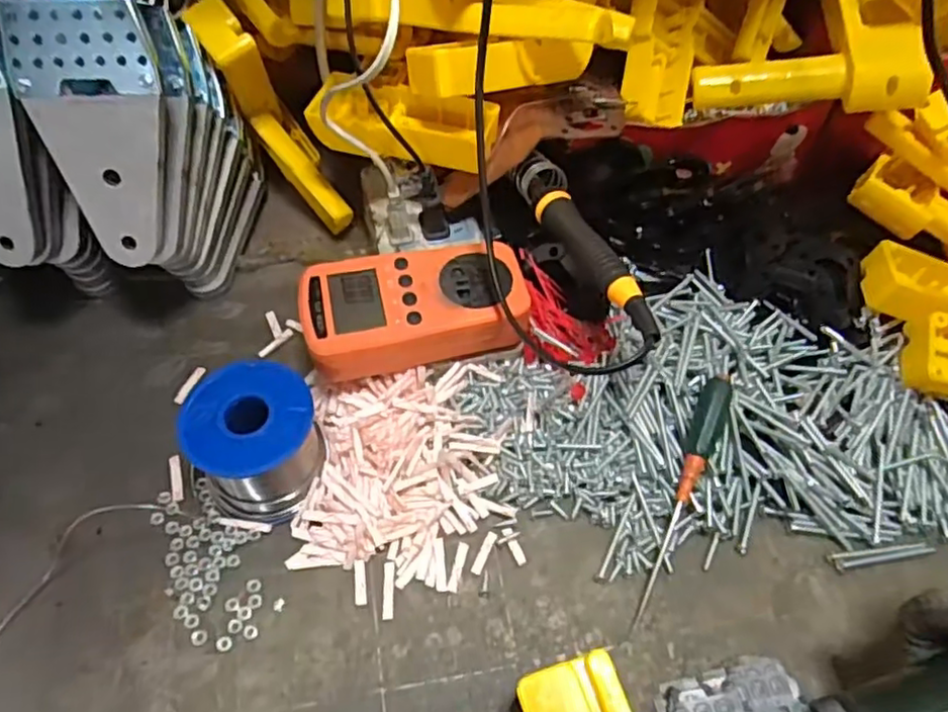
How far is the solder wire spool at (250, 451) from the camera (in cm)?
34.6
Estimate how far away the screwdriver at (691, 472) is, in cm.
35.7
